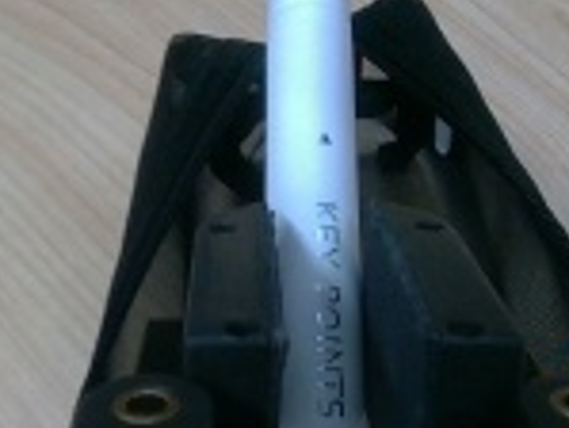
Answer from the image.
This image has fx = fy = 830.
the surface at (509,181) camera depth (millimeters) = 161
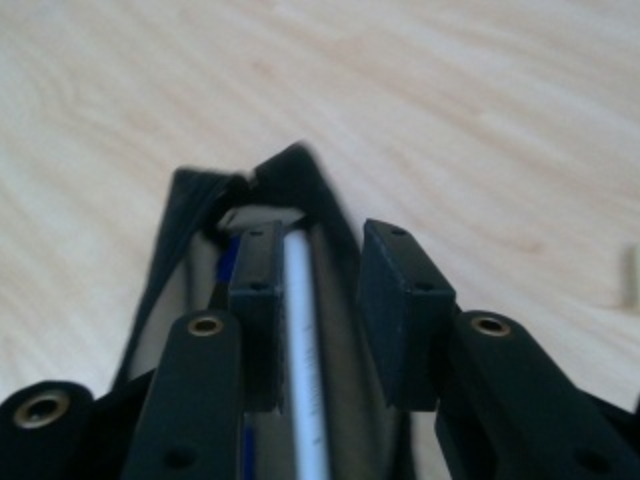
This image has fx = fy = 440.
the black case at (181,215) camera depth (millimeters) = 165
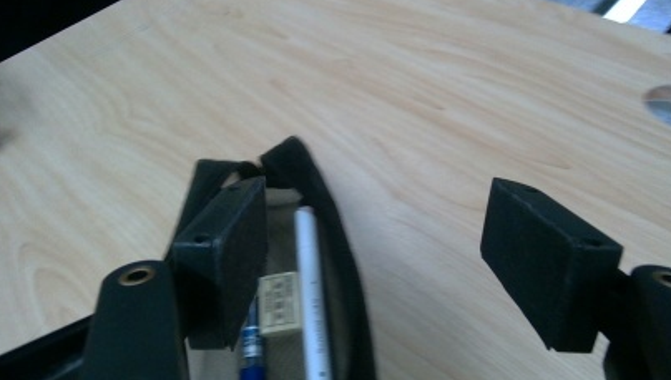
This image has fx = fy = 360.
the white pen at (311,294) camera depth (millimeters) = 202
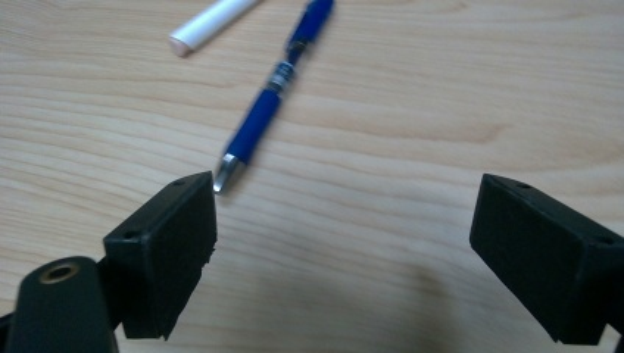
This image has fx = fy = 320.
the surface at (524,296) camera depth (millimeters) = 76
